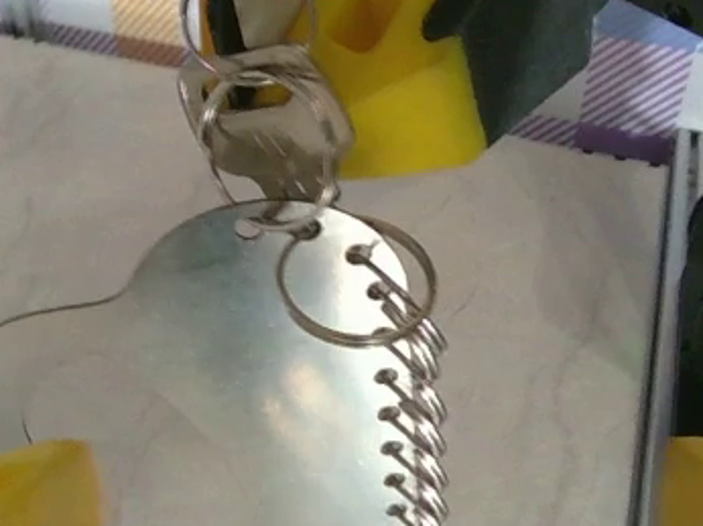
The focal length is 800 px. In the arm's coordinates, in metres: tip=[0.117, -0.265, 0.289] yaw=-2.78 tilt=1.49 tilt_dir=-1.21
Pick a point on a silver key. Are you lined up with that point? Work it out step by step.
Silver key: at (289, 149)
Going straight down, the gripper lands: below the image
Offset right in the image ≈ -0.014 m
Offset up in the image ≈ 0.040 m
Image right, in the arm's axes = (cos(yaw), sin(yaw)) = (cos(-2.78), sin(-2.78)) = (-0.935, -0.354)
Image up, in the arm's axes = (-sin(yaw), cos(yaw)) = (0.354, -0.935)
Move = offset right × image right + offset up × image up = -0.014 × (-0.935, -0.354) + 0.040 × (0.354, -0.935) = (0.027, -0.032) m
Goal = tip + move = (0.117, -0.265) + (0.027, -0.032) = (0.144, -0.297) m
Distance to move = √(0.027² + (-0.032)²) = 0.042 m
Lined up (within 0.02 m)? 0.042 ≥ 0.02, so no
